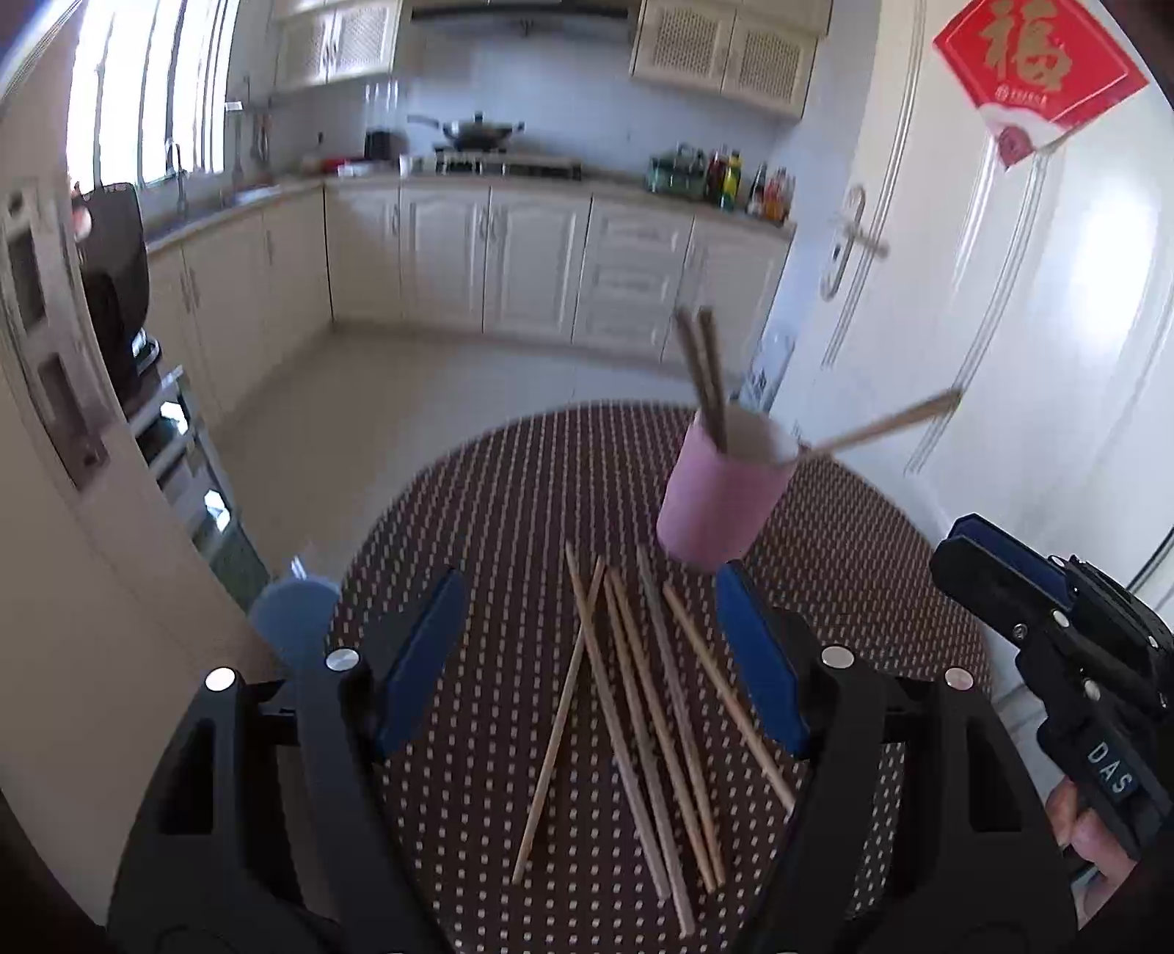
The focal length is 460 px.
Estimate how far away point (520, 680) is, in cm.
24.8
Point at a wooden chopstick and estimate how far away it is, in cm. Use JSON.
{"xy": [596, 577], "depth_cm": 31.1}
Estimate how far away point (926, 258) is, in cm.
49.2
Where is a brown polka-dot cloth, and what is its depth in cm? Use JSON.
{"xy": [580, 475], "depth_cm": 39.7}
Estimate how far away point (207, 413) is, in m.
1.117
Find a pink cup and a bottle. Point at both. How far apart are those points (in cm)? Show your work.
Pink cup: pixel (719, 498), depth ~ 28.6 cm
Bottle: pixel (731, 180), depth ~ 152.9 cm
Offset across the image ~ 123.2 cm
Depth offset = 152.9 - 28.6 = 124.3 cm
Distance = sqrt(offset across the image**2 + depth offset**2) = sqrt(123.2**2 + 124.3**2) = 175.0 cm
